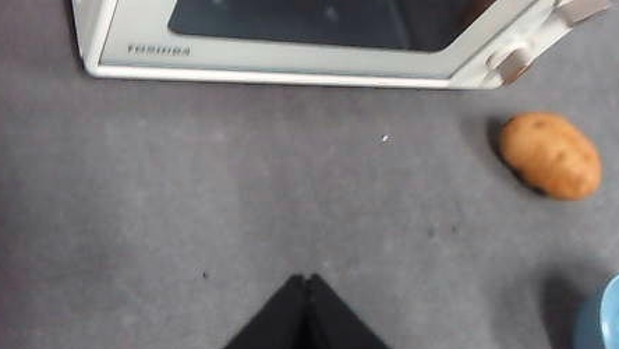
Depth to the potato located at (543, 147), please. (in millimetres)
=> That's 552 millimetres.
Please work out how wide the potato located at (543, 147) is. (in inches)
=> Something like 2.6 inches.
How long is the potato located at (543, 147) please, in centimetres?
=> Somewhere around 9.6 centimetres.
